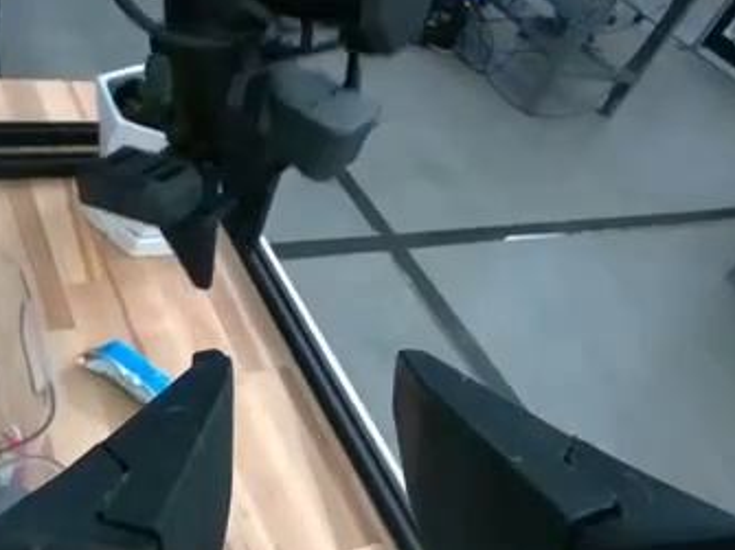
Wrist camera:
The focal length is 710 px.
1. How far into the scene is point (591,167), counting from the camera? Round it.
327 cm, roughly.
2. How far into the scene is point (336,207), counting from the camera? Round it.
235 cm, roughly.
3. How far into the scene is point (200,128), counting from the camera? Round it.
36 cm, roughly.
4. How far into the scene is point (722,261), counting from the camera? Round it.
305 cm, roughly.
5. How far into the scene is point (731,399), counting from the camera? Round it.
240 cm, roughly.
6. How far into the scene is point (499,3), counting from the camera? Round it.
357 cm, roughly.
